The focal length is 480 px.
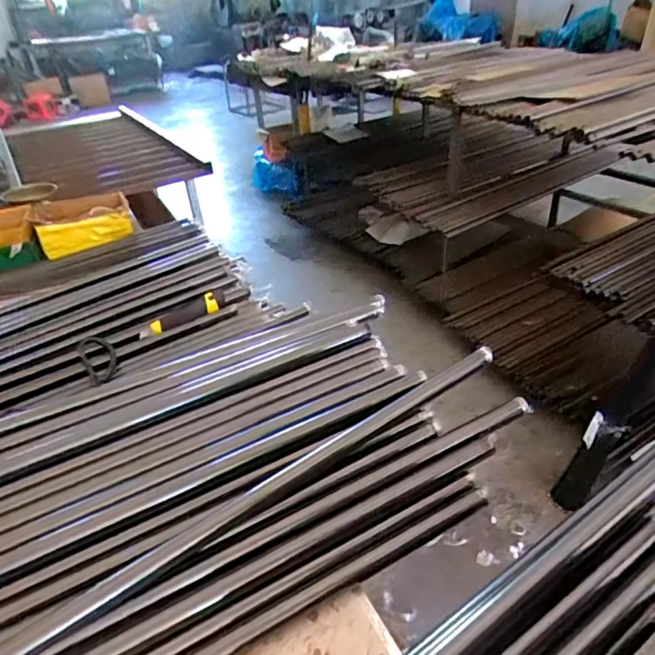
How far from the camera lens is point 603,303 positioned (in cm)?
132.5

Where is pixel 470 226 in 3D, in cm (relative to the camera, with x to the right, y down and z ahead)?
(57.9, -40.7, 194.8)

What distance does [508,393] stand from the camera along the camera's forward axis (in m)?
1.713

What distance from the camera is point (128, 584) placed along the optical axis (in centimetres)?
47.6

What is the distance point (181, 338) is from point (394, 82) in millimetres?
1622

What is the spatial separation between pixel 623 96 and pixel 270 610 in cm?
184.2

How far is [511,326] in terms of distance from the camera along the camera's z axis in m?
1.774

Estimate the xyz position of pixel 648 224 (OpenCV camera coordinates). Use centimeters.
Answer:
(104.8, -33.7, 157.4)

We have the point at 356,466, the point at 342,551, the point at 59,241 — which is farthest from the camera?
the point at 59,241

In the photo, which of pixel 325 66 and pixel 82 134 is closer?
pixel 82 134

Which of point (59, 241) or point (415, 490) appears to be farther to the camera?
point (59, 241)

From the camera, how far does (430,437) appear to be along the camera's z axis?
58.6 cm

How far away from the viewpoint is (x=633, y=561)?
42.5 centimetres

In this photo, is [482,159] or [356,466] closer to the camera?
[356,466]

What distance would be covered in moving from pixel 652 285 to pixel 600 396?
413 mm

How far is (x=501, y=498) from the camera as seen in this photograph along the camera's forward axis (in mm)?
1451

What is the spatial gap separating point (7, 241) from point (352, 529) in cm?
98.8

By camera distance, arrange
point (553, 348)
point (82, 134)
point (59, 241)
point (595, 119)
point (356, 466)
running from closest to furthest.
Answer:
point (356, 466) < point (59, 241) < point (595, 119) < point (553, 348) < point (82, 134)

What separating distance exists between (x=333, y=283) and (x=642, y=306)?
5.718ft

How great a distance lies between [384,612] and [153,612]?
922 millimetres

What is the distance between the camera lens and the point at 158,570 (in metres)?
0.483

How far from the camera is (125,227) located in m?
1.141

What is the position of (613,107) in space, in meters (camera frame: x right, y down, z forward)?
(0.891, -0.684, 1.504)
